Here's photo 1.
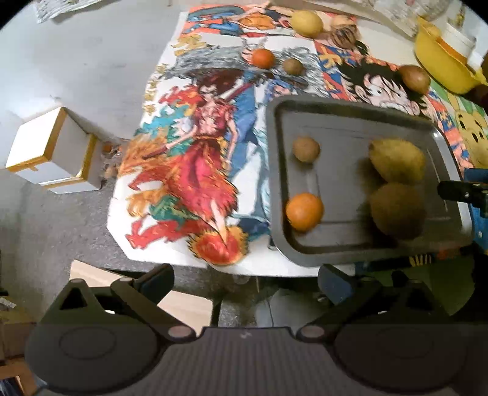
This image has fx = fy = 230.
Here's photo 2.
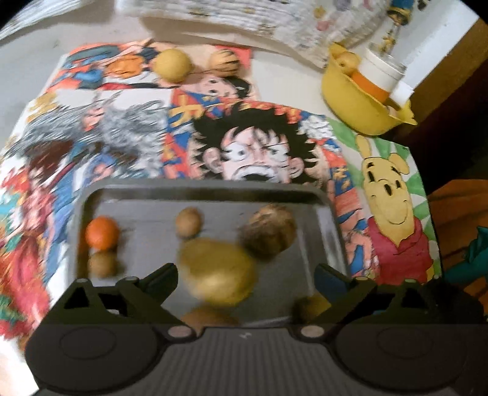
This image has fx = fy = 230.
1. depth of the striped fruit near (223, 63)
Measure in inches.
roughly 11.8 inches
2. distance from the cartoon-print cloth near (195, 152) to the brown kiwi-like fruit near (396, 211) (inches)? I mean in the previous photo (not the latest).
roughly 8.5 inches
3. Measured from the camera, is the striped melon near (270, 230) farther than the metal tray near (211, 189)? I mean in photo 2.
no
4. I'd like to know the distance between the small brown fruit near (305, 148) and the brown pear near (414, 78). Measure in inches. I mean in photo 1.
roughly 11.2 inches
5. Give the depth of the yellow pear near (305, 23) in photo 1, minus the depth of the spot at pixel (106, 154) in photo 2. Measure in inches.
2.4 inches
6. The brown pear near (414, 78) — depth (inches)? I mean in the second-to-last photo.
roughly 10.1 inches
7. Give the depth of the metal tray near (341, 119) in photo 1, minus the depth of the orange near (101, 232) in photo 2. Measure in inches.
3.3 inches
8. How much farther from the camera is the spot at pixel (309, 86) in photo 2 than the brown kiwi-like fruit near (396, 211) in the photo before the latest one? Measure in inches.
8.7 inches
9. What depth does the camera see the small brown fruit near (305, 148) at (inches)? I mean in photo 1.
roughly 8.5 inches
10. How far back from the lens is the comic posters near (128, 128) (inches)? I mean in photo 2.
roughly 9.6 inches
